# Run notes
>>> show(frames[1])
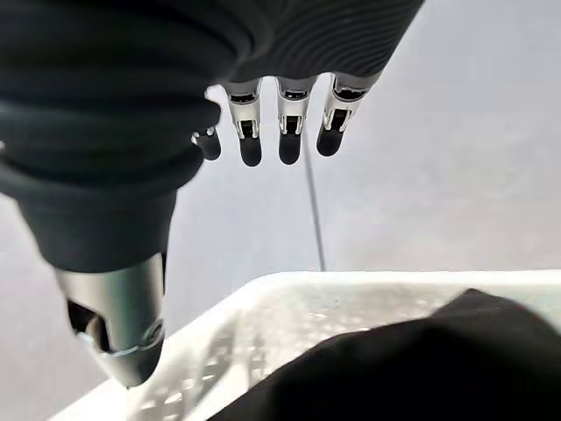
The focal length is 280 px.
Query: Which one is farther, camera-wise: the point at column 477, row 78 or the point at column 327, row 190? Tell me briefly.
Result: It's the point at column 327, row 190.
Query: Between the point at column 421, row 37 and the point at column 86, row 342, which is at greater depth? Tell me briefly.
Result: The point at column 421, row 37 sits farther back.
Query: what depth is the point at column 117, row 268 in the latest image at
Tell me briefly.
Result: It's 6.6 centimetres away.
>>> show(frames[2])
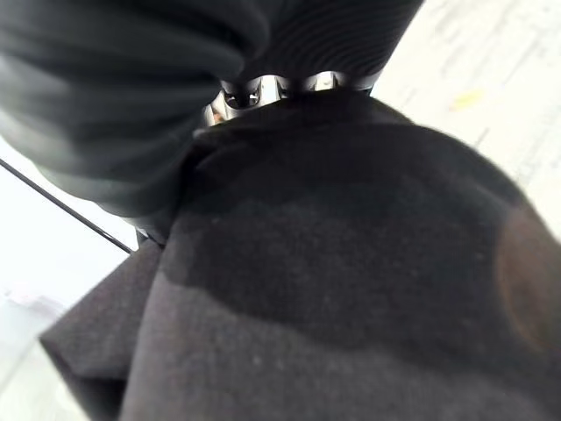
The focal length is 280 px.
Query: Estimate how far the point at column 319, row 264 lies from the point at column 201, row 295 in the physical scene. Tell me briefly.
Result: Around 2.8 centimetres, point to point.
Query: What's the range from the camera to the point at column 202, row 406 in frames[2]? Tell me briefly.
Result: Depth: 4.9 centimetres.
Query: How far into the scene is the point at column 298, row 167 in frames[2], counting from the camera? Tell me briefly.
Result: Approximately 8.2 centimetres.
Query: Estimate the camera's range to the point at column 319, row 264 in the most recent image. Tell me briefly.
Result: Roughly 6.6 centimetres.
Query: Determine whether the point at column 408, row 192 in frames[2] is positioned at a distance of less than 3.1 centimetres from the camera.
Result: nope
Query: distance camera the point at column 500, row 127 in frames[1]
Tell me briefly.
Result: It's roughly 33.5 centimetres from the lens.
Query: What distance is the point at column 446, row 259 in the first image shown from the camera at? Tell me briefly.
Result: 38.5 centimetres or so.
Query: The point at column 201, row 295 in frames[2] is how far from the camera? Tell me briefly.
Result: The camera is 6.1 centimetres from the point at column 201, row 295 in frames[2].
